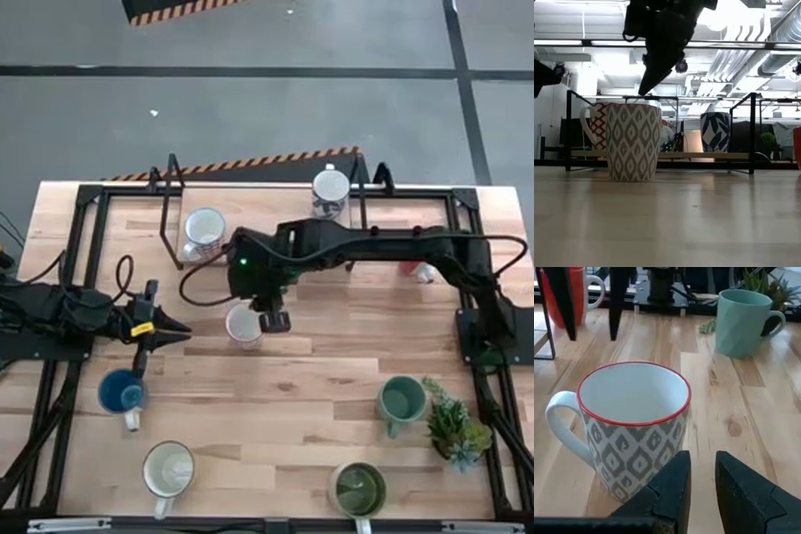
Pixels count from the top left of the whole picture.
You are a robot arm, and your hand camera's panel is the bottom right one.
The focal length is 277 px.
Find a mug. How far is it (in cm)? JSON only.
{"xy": [633, 427], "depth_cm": 17.5}
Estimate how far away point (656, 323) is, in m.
0.594
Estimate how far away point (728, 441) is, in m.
0.323
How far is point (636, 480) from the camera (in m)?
0.214
